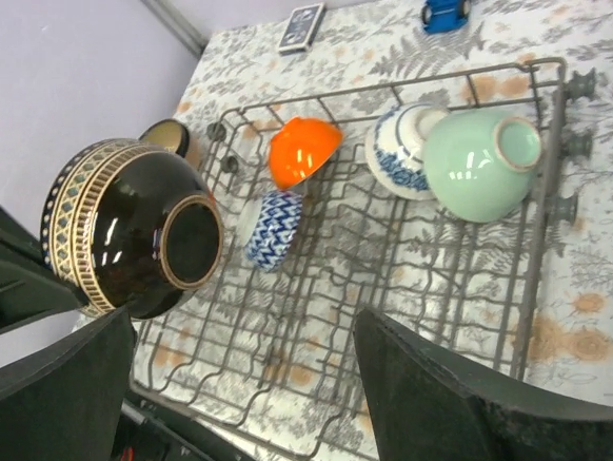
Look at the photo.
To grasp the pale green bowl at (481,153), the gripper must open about 10.6 centimeters.
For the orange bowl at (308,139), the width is 10.0 centimeters.
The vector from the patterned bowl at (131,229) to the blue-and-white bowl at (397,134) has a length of 36.1 centimeters.
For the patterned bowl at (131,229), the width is 9.2 centimeters.
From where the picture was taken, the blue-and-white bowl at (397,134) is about 48.8 centimeters away.
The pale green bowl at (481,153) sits 41.9 centimeters from the camera.
